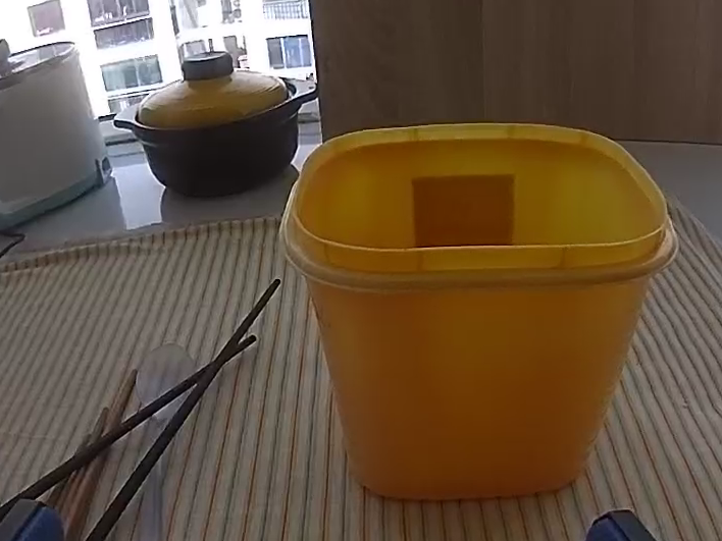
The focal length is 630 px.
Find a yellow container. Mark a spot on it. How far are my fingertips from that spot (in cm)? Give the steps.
Where the fingertips would meet: at (324, 494), depth ≈ 12.9 cm
Yellow container: at (475, 265), depth ≈ 18.9 cm
Forward = object depth - fingertip depth = 18.9 - 12.9 = 6.0 cm
Right of the fingertips ≈ 4.7 cm
Down from the fingertips ≈ -5.4 cm
Distance = √(forward² + right² + down²) = √(6.0² + 4.7² + (-5.4)²) = 9.3 cm
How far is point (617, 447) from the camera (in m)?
0.293
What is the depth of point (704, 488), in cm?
26.2
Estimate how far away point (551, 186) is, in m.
0.280
